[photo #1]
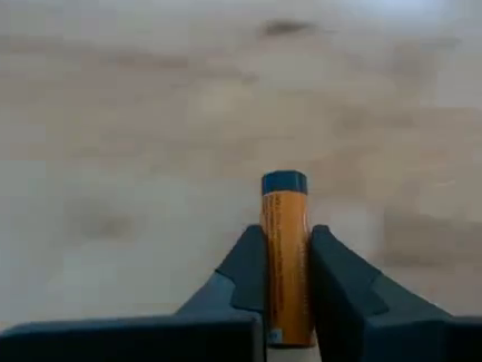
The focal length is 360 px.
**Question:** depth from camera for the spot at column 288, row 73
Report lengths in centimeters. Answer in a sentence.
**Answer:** From where the picture was taken, the spot at column 288, row 73 is about 14.2 centimeters away.

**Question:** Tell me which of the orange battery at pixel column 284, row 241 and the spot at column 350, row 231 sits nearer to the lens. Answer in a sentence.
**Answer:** In the comparison between the orange battery at pixel column 284, row 241 and the spot at column 350, row 231, the closer to the camera is the orange battery at pixel column 284, row 241.

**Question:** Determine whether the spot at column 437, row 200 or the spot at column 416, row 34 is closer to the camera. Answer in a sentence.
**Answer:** In this photo, of the spot at column 437, row 200 and the spot at column 416, row 34, the one closer to the camera is the spot at column 437, row 200.

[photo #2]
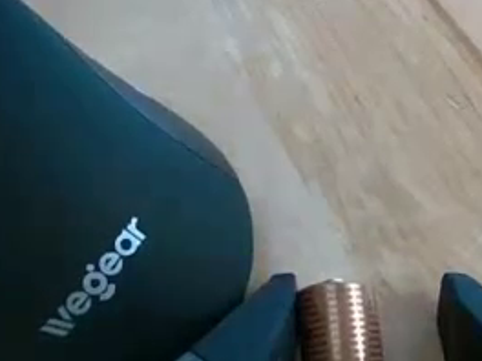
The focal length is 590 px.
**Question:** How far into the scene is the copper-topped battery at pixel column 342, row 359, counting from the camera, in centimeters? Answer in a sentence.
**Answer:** The depth at the copper-topped battery at pixel column 342, row 359 is 9.4 centimeters.

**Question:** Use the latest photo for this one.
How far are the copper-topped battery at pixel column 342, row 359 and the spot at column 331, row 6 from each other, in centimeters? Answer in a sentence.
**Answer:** In the real scene, the copper-topped battery at pixel column 342, row 359 and the spot at column 331, row 6 are separated by 7.5 centimeters, point to point.

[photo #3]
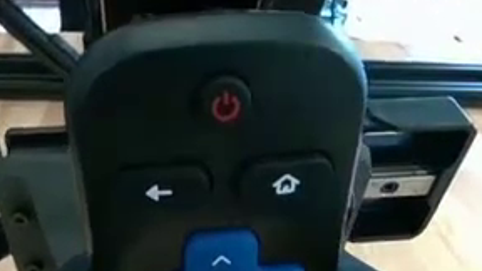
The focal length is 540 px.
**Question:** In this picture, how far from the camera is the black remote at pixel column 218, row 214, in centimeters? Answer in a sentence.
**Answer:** In this image, the depth of the black remote at pixel column 218, row 214 is roughly 8.0 centimeters.

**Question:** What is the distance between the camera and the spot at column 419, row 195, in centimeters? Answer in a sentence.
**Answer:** The spot at column 419, row 195 has a depth from the camera of 19.4 centimeters.

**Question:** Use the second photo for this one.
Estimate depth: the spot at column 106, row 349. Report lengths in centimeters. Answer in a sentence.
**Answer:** The spot at column 106, row 349 appears at a camera distance of 9.0 centimeters.

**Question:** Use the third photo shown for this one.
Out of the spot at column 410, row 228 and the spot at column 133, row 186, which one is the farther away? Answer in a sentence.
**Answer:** Of the pair the spot at column 410, row 228 and the spot at column 133, row 186, the one farther out is the spot at column 410, row 228.

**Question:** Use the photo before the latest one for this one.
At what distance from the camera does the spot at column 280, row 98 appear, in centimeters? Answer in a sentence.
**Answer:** The photo places the spot at column 280, row 98 at a depth of 12.3 centimeters.

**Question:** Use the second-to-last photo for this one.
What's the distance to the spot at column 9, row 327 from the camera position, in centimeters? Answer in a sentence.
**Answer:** In camera coordinates, the spot at column 9, row 327 has a depth of 8.7 centimeters.

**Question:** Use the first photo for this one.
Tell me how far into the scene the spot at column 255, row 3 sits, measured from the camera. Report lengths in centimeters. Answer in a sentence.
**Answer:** The spot at column 255, row 3 lies at roughly 15.2 centimeters from the camera.

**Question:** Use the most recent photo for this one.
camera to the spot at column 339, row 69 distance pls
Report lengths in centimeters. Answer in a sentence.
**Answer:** The photo places the spot at column 339, row 69 at a depth of 7.5 centimeters.

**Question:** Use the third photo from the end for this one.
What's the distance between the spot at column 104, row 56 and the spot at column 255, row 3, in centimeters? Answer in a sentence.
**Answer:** Between the spot at column 104, row 56 and the spot at column 255, row 3, the distance is 6.5 centimeters.

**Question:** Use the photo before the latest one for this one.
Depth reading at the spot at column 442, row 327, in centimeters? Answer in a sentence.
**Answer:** The distance from the camera to the spot at column 442, row 327 is 10.0 centimeters.

